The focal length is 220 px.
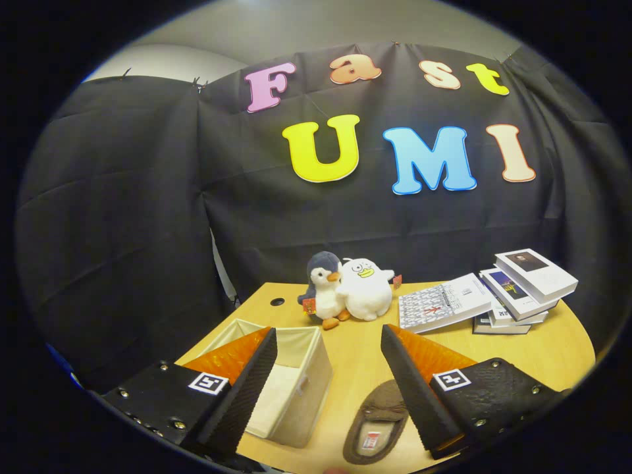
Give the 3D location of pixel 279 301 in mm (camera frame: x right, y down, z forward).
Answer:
(-141, 277, 779)

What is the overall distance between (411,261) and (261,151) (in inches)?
33.92

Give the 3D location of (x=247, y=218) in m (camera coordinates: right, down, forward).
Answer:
(-0.330, -0.105, 1.007)

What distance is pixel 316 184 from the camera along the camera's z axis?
0.875 m

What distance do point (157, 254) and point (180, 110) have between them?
835mm

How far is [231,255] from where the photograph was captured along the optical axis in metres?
1.095

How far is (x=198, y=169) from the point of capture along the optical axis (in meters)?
0.960

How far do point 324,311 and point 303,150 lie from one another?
2.380 feet

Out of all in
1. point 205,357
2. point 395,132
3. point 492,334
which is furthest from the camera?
point 395,132

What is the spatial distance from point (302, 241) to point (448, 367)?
89.0 cm

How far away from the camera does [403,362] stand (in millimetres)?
89

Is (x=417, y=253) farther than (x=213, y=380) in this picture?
Yes

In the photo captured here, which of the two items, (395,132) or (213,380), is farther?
(395,132)

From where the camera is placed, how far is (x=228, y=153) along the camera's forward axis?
0.945 metres

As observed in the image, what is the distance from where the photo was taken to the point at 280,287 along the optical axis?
0.895 m

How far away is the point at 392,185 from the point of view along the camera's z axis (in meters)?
0.785

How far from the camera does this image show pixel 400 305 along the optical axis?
56.2 centimetres

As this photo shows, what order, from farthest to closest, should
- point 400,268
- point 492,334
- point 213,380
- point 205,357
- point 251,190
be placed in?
point 251,190 → point 400,268 → point 492,334 → point 205,357 → point 213,380

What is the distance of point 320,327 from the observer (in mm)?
580

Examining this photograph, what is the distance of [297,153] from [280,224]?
1.221 feet

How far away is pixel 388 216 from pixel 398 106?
0.548 m

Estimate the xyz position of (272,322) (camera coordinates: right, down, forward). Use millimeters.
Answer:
(-148, 320, 651)

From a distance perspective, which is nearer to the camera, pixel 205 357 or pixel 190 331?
pixel 205 357
